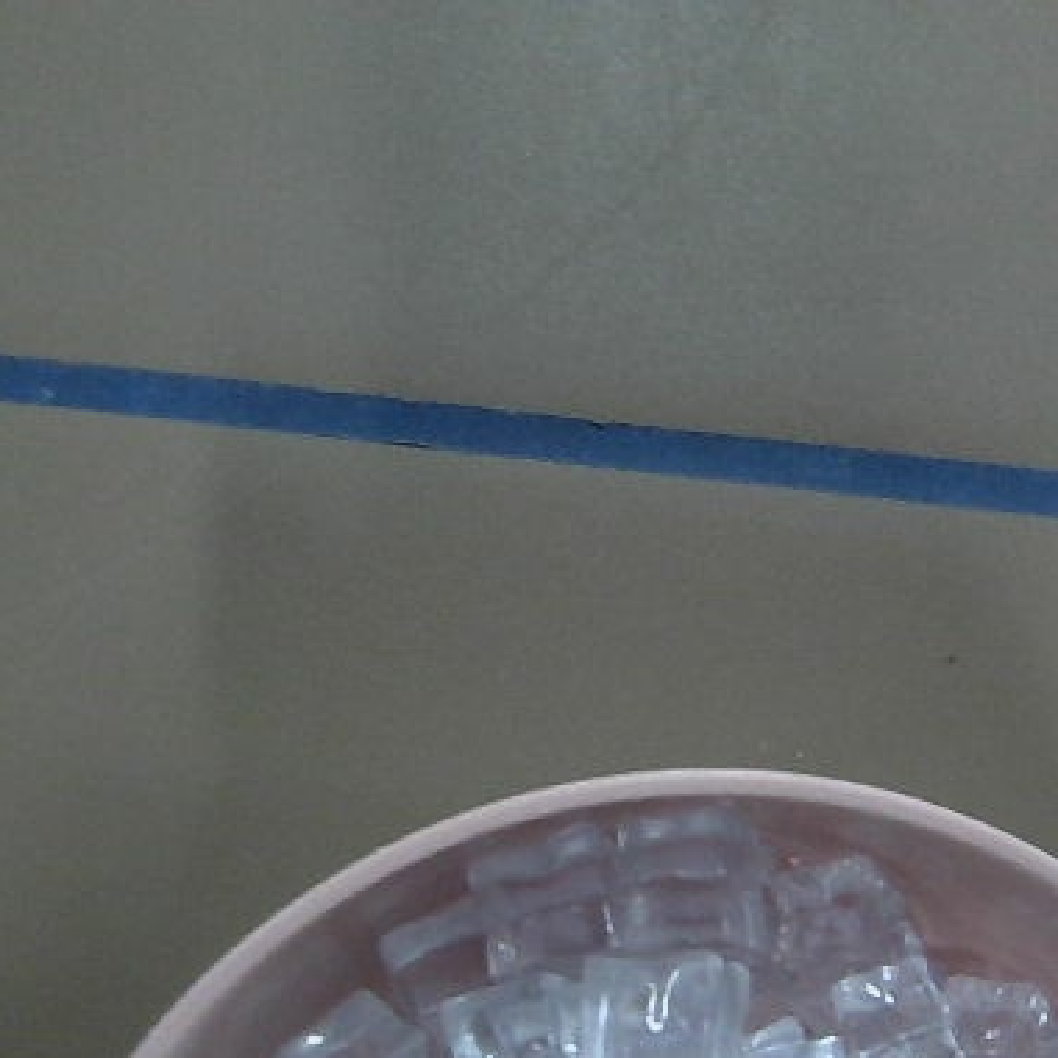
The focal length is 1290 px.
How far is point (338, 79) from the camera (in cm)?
27.8
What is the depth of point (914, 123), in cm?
27.9
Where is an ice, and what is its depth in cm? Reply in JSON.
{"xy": [691, 861], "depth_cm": 21.2}
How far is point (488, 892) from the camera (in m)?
0.218
